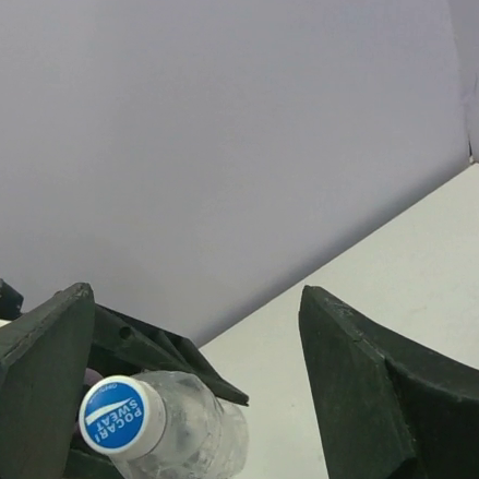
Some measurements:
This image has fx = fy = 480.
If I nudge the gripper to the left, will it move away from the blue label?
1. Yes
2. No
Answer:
2
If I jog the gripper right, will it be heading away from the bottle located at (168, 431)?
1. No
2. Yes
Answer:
2
